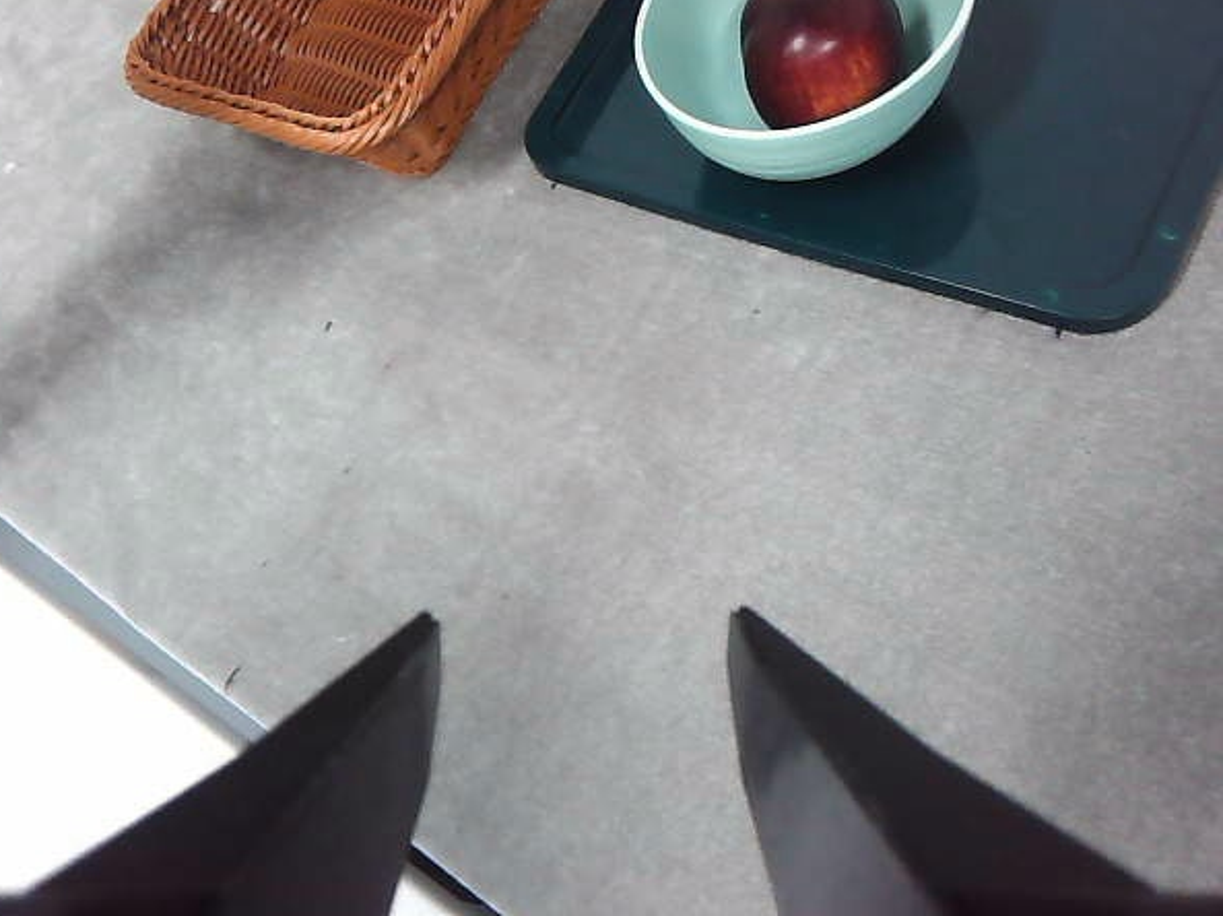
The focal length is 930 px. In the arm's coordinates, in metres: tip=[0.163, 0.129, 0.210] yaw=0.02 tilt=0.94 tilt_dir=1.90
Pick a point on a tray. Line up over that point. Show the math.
Tray: pixel (1046, 194)
Going straight down, the gripper lands at: (823, 808)
Offset right in the picture ~ 0.103 m
Offset up in the picture ~ 0.197 m
Picture right, in the arm's axes = (cos(yaw), sin(yaw)) = (cos(0.02), sin(0.02)) = (1.000, 0.020)
Picture up, in the arm's axes = (-sin(yaw), cos(yaw)) = (-0.020, 1.000)
Move = offset right * picture right + offset up * picture up = 0.103 * (1.000, 0.020) + 0.197 * (-0.020, 1.000) = (0.099, 0.199) m
New position = tip + move = (0.163, 0.129) + (0.099, 0.199) = (0.262, 0.328) m
Distance to move = sqrt(0.099**2 + 0.199**2) = 0.222 m
Lined up to begin with (within 0.02 m)? 0.222 >= 0.02, so no
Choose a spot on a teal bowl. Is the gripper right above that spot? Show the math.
Teal bowl: pixel (689, 50)
Going straight down, the gripper lands at: (823, 808)
Offset right in the picture ~ -0.011 m
Offset up in the picture ~ 0.278 m
Picture right, in the arm's axes = (cos(yaw), sin(yaw)) = (cos(0.02), sin(0.02)) = (1.000, 0.020)
Picture up, in the arm's axes = (-sin(yaw), cos(yaw)) = (-0.020, 1.000)
Move = offset right * picture right + offset up * picture up = -0.011 * (1.000, 0.020) + 0.278 * (-0.020, 1.000) = (-0.017, 0.278) m
New position = tip + move = (0.163, 0.129) + (-0.017, 0.278) = (0.146, 0.407) m
Distance to move = sqrt((-0.017)**2 + 0.278**2) = 0.279 m
Lined up (within 0.02 m)? 0.279 >= 0.02, so no
